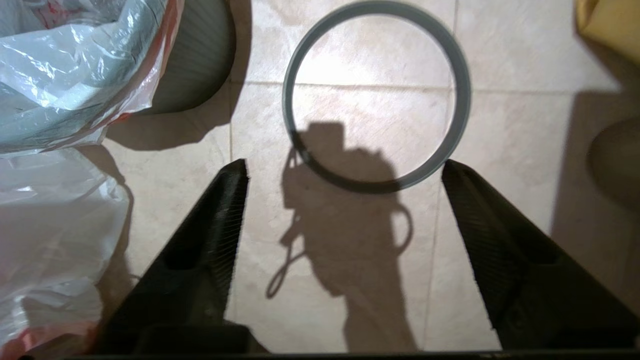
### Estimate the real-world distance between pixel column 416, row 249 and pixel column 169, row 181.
About 38.5 cm

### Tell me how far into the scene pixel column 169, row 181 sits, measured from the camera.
About 47.5 cm

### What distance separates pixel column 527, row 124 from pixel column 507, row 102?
About 4.5 cm

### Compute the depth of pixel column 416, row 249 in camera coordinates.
About 49.5 cm

